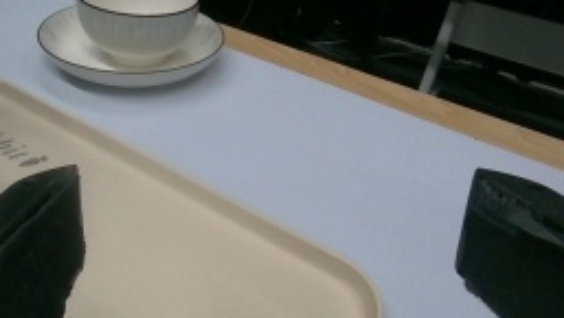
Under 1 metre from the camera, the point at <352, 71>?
Yes

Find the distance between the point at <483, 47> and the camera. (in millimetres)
1697 millimetres or so.

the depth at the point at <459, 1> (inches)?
The camera is 63.7 inches from the point at <459, 1>.

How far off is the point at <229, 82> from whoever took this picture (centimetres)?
Its depth is about 46.3 centimetres.

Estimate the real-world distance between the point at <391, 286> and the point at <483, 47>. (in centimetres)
About 159.4 centimetres, straight-line.

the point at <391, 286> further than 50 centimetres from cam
No

